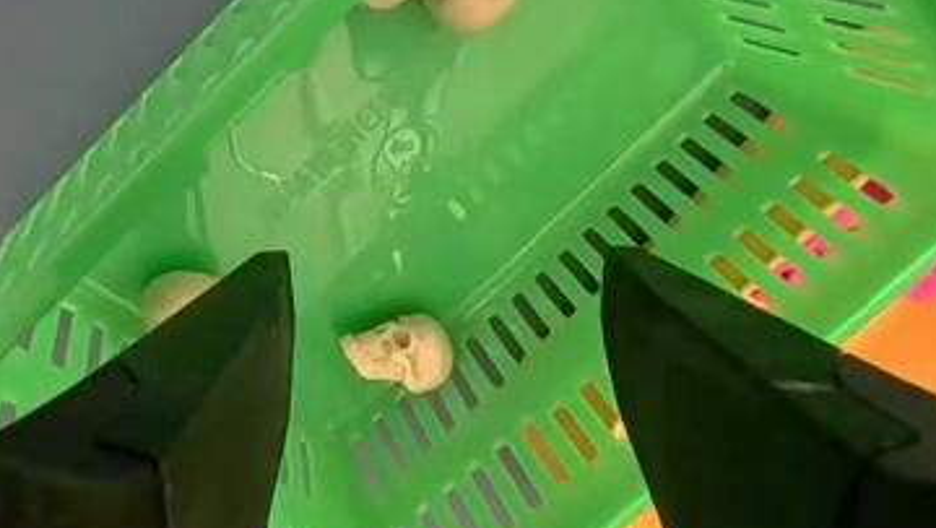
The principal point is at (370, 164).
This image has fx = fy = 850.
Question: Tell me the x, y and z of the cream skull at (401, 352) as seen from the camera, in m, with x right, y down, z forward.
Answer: (0.008, 0.039, 0.174)

